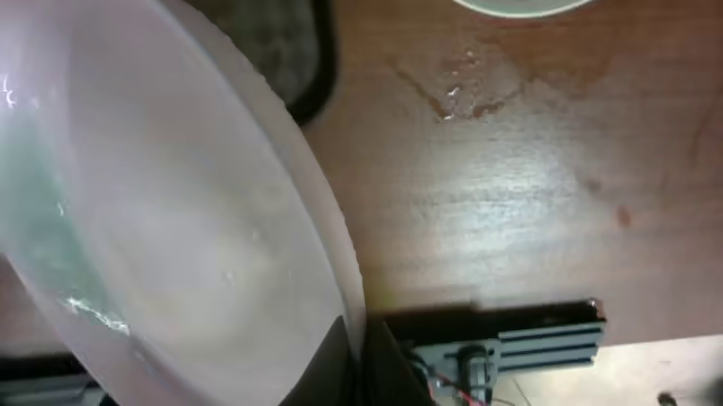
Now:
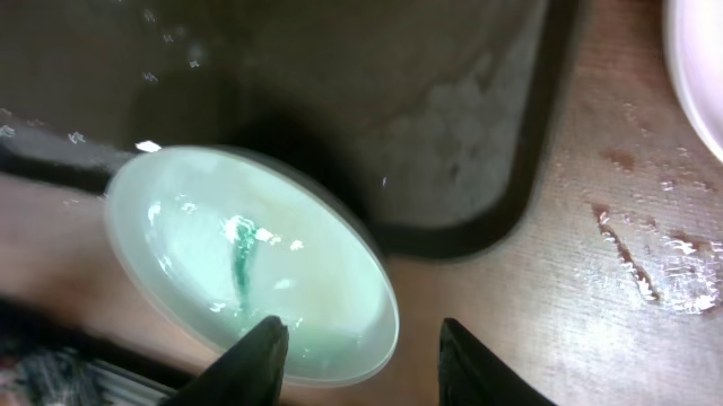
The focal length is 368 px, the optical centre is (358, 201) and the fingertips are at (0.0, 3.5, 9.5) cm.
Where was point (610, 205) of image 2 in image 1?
[396, 53]
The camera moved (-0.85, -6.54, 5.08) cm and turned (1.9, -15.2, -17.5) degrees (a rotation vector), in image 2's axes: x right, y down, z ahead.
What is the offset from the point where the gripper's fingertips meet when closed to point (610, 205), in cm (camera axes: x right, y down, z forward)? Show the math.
In image 1: (396, 53)
Lens distortion: small
Without the rotation = (396, 53) rotated by (-1.9, 15.2, 17.5) degrees = (543, 90)
Parallax in y = 90 - 205 = -115 px
Pixels from centre = 90 - 201 = -111 px
Depth = (focal length × move down - pixels from centre × move ahead) / parallax = (368 × (-6.54) - (-111) × 5.08) / (-115) = (-2406.72 - (-563.88)) / (-115) = -1842.84 / (-115) = 16.0 cm
Right of the camera ≈ 11.1 cm
Down from the camera ≈ 0.2 cm
From the fingertips = (right, down, depth) - fingertips = (11.1, 0.2, 16.0) - (0.0, 3.5, 9.5) = (11.1, -3.3, 6.5) cm
Would the fingertips close on that exact spot? no
